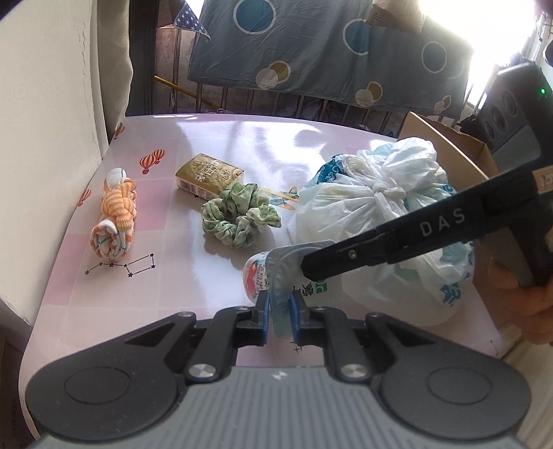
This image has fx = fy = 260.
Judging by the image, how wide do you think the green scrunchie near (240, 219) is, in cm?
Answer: Maybe 7.7 cm.
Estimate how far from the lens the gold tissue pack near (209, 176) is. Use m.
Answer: 0.305 m from the camera.
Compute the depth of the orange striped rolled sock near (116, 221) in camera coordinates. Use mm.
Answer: It's about 219 mm away.
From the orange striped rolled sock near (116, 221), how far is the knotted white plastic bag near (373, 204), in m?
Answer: Close to 0.256 m.
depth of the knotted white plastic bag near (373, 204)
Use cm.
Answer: Depth: 24.3 cm.
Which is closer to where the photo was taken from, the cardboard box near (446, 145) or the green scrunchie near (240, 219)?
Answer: I'd say the green scrunchie.
